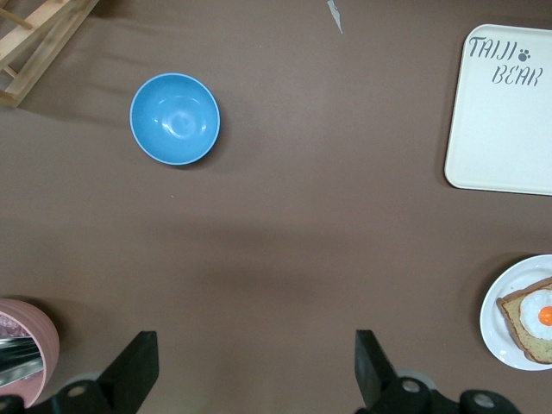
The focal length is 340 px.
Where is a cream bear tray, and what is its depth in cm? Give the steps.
Pixel: (498, 151)
Opposite edges: (497, 190), (510, 26)
Apparent size = sqrt((510 - 497)^2 + (190 - 26)^2) = 165 px
True size ≈ 26.6 cm
Depth = focal length * true size / apparent size = 340 * 26.6 / 165 = 54.8 cm
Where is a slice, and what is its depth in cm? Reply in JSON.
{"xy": [537, 349], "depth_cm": 57.2}
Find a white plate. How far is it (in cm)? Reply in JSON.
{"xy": [533, 269], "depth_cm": 58.9}
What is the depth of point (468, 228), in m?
0.592
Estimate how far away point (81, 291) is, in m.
0.591
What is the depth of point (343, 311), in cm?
61.0
